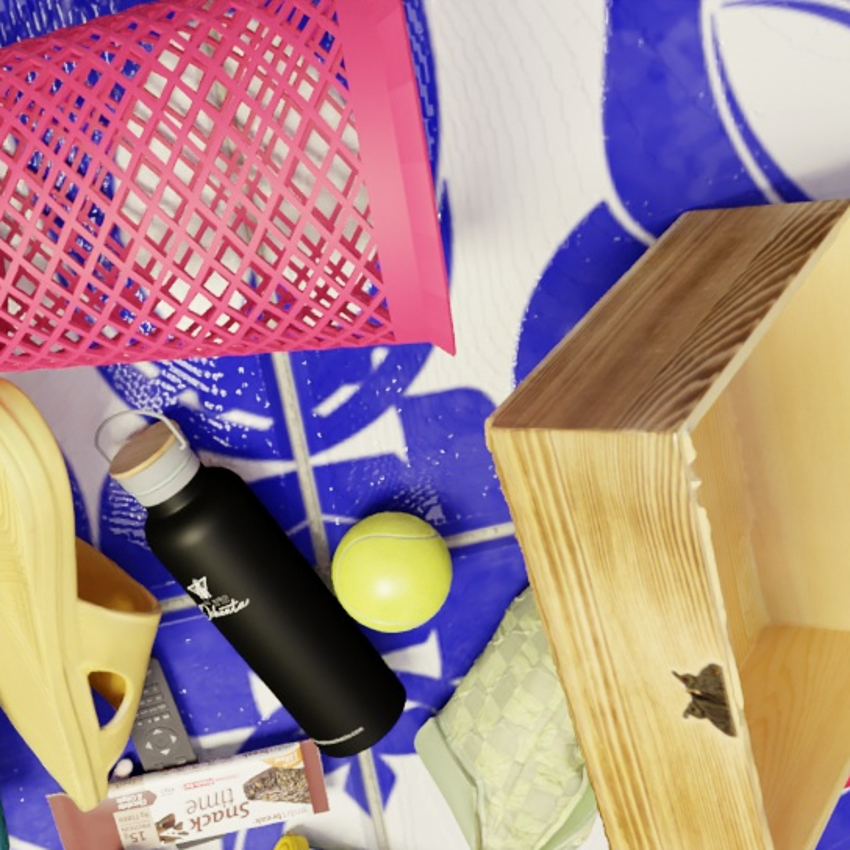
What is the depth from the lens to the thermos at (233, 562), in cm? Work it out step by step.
Edge pixels: (115, 415), (382, 737)
Real span parallel to the image plane: about 22.5 cm
Span in pixels = sqrt((382 - 115)^2 + (737 - 415)^2) = 418 px
Focal length: about 1430 px
Distance = focal length * real span / span in pixels = 1430 * 22.5 / 418 = 77.0 cm
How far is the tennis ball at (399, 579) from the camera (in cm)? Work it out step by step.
Edge pixels: (391, 511), (391, 633)
Real span parallel to the image plane: about 6.6 cm
Span in pixels = 633 - 511 = 122 px
Distance = focal length * real span / span in pixels = 1430 * 6.6 / 122 = 77.4 cm
